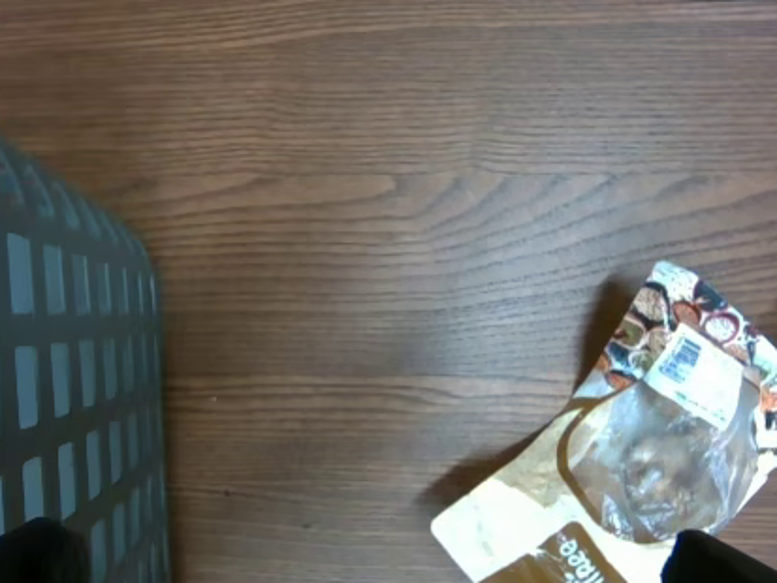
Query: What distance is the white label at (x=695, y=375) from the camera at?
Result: 12.6 inches
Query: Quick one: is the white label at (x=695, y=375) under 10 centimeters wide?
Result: yep
